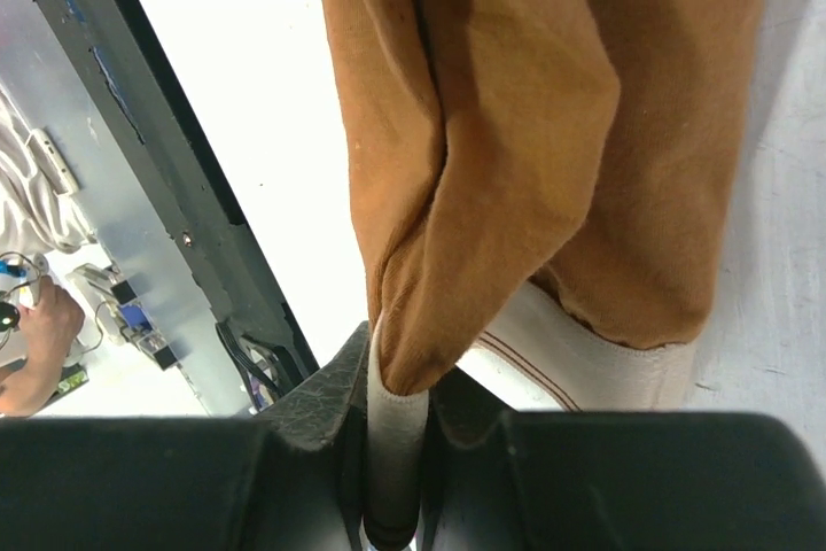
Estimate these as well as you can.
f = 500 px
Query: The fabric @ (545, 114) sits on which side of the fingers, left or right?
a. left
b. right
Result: b
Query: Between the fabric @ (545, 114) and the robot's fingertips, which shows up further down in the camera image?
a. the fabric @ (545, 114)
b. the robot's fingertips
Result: b
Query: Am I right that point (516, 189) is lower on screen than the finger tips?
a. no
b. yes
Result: a
